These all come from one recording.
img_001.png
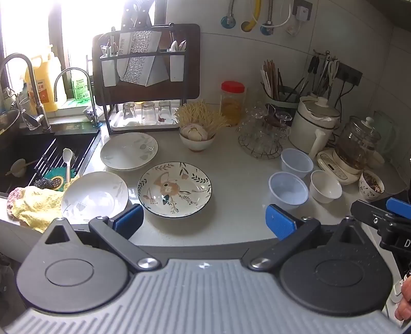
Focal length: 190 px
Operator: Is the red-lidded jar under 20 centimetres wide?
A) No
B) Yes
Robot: B
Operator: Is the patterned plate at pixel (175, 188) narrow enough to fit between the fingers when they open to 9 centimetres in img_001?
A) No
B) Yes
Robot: A
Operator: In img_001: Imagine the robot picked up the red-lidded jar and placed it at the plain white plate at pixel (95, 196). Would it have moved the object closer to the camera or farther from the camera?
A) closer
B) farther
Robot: A
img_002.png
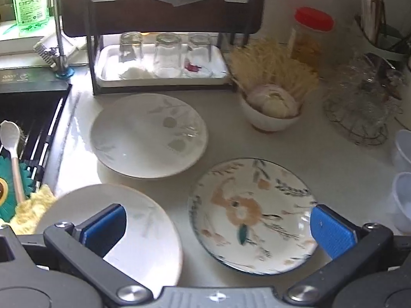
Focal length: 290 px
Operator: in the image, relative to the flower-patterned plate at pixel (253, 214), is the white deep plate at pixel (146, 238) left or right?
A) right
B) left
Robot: B
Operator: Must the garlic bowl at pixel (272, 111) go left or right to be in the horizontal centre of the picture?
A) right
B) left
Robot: B
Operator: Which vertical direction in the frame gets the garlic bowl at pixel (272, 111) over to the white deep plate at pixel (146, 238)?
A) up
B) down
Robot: B
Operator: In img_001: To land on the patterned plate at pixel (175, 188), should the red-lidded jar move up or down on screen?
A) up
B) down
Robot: B
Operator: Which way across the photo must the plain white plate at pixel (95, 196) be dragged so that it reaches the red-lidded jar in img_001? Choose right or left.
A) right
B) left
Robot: A
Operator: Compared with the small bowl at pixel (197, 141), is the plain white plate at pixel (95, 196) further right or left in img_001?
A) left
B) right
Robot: A
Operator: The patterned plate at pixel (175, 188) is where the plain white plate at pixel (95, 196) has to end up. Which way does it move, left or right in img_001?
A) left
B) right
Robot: B
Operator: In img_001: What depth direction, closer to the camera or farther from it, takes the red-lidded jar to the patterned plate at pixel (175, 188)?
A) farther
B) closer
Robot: B
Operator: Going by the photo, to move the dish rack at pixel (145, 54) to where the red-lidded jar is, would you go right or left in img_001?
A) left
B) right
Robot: B
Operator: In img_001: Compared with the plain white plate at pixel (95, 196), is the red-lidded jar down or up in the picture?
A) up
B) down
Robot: A
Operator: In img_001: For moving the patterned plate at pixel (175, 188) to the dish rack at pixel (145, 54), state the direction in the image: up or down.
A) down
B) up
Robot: B
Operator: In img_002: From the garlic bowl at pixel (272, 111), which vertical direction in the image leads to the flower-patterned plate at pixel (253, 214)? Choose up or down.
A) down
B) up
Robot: A
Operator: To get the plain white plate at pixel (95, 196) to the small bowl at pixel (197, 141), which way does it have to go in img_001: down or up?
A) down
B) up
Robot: B
